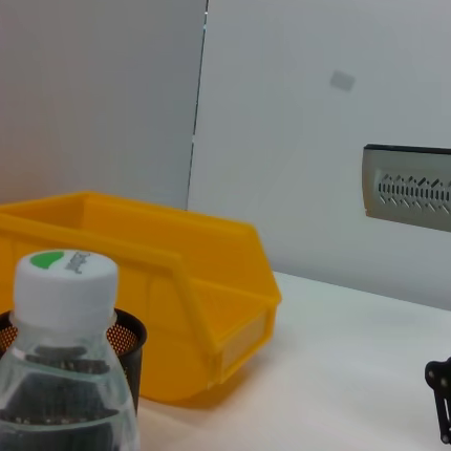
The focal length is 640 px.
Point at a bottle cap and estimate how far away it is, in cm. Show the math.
Pixel: (65, 287)
Opposite edges: (15, 290), (116, 290)
Apparent size = 116 - 15 = 101 px
Physical size: about 3.1 cm
Distance from the camera = focal length * physical size / apparent size = 640 * 3.1 / 101 = 19.6 cm
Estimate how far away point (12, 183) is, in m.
0.570
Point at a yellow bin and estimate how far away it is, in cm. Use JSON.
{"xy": [223, 308], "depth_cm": 56.8}
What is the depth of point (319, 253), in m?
0.875
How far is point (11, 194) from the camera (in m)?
0.572
